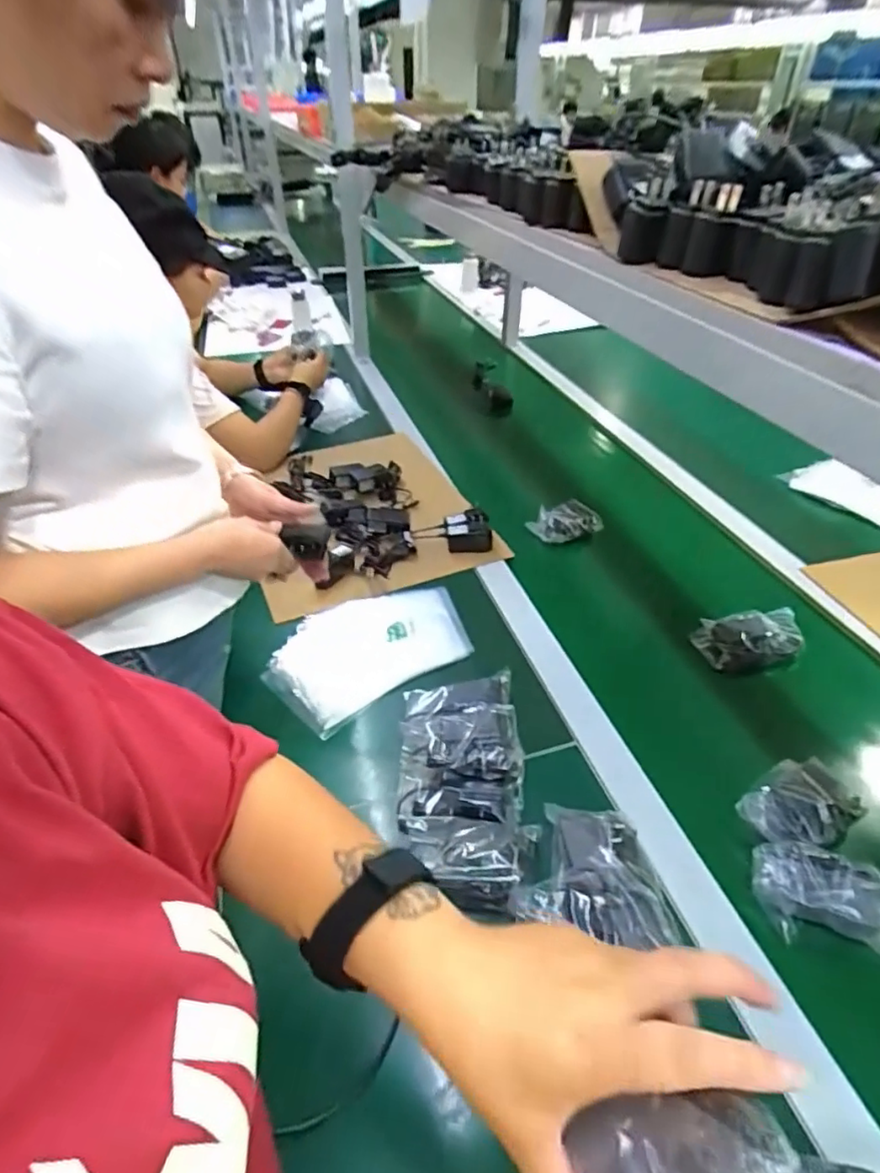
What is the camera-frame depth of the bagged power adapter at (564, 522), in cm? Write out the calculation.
Edges: (528, 531), (599, 515)
True span across the view: about 12.9 cm
Span in pixels = sqrt((599 - 528)^2 + (531 - 515)^2) = 73 px
Focal length: about 600 px
Distance from the camera = focal length * true span / span in pixels = 600 * 12.9 / 73 = 106.0 cm
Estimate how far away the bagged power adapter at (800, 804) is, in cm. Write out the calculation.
Edges: (763, 775), (839, 845)
True span across the view: about 10.9 cm
Span in pixels = sqrt((839 - 763)^2 + (845 - 775)^2) = 103 px
Distance from the camera = focal length * true span / span in pixels = 600 * 10.9 / 103 = 63.5 cm
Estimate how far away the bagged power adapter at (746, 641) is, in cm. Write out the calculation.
Edges: (694, 648), (800, 628)
True span across the view: about 15.1 cm
Span in pixels = sqrt((800 - 694)^2 + (648 - 628)^2) = 108 px
Distance from the camera = focal length * true span / span in pixels = 600 * 15.1 / 108 = 83.9 cm
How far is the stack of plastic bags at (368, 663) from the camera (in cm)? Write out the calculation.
Edges: (274, 693), (448, 593)
True span across the view: about 28.3 cm
Span in pixels = sqrt((448 - 274)^2 + (693 - 593)^2) = 201 px
Distance from the camera = focal length * true span / span in pixels = 600 * 28.3 / 201 = 84.5 cm
